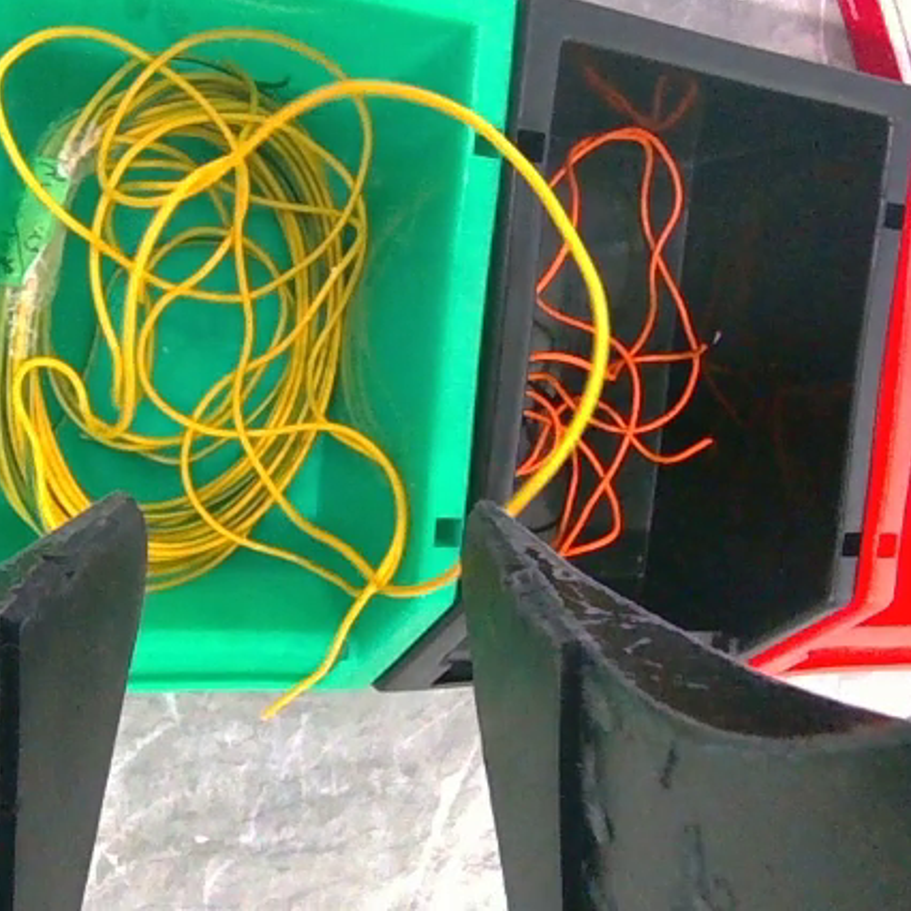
Does steering the gripper right carry it away from the black plastic bin seen at (792,131)? True or false?
false
After the gripper moves 9 centimeters in its pointing direction, are the fingertips short of the point level with the black plastic bin seen at (792,131)? True or false?
true
